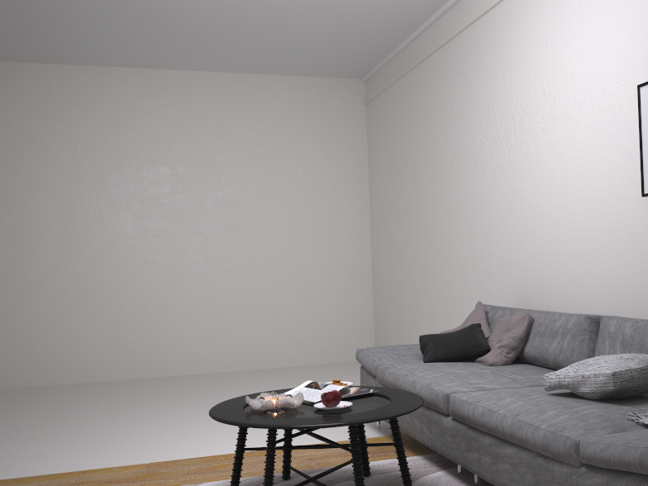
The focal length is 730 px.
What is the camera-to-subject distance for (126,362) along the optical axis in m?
7.66

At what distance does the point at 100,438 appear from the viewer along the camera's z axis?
4882 mm

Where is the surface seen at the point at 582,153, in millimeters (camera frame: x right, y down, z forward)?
(1534, -535, 4260)

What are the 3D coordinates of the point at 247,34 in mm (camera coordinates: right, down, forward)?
(-690, -1896, 6780)

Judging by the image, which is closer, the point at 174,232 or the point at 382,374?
the point at 382,374

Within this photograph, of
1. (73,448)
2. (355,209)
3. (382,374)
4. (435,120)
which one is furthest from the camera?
(355,209)

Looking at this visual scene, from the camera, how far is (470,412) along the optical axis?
3142 millimetres

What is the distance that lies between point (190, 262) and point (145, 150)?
1.25m

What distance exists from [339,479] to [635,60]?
2.64m

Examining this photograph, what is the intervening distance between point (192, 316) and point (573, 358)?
4.92 meters

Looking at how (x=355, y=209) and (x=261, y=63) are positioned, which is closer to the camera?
(x=261, y=63)

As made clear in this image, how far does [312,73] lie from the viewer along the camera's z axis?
321 inches

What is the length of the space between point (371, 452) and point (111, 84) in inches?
206

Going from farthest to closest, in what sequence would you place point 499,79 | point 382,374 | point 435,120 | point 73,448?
point 435,120, point 499,79, point 73,448, point 382,374

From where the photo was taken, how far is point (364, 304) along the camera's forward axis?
8294 mm

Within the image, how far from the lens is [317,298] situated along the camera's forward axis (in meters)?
8.17

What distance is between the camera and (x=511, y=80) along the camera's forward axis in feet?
16.7

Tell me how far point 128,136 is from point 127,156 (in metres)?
0.21

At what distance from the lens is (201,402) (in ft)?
19.9

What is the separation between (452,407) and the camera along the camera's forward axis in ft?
11.0

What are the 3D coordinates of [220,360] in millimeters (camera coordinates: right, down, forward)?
(-1098, 1255, 7888)

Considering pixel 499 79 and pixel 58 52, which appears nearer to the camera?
pixel 499 79

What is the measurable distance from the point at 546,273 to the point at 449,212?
64.0 inches
